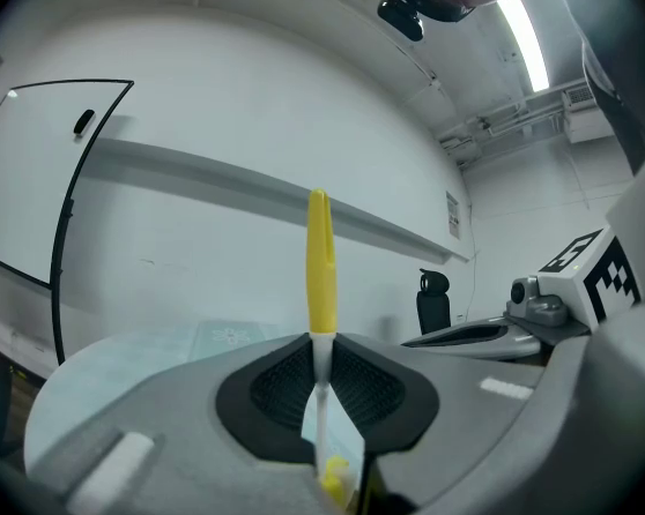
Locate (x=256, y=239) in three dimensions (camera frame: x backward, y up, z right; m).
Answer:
(-0.960, 0.101, -0.382)

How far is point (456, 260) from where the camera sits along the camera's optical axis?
2271mm

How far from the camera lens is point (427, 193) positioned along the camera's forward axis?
5.581 ft

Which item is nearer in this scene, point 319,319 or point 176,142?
point 319,319

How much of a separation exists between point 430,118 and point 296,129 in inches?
87.16

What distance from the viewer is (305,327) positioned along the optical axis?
1081 mm

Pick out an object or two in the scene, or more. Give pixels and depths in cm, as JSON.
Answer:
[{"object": "brush", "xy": [321, 261], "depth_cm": 9.1}]

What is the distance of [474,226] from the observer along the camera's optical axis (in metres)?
2.383

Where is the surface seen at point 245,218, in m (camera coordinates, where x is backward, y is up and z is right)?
(-0.932, 0.219, -0.440)

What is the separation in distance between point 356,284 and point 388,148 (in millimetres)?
1282

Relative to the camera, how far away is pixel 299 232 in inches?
43.43

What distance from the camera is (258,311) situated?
945 mm

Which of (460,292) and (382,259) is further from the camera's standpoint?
(460,292)

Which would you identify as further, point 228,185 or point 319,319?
point 228,185

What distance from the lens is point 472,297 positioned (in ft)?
7.574

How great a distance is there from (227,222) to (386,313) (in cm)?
144.8

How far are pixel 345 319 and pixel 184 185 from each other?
134.8 cm

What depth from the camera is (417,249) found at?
1808 millimetres
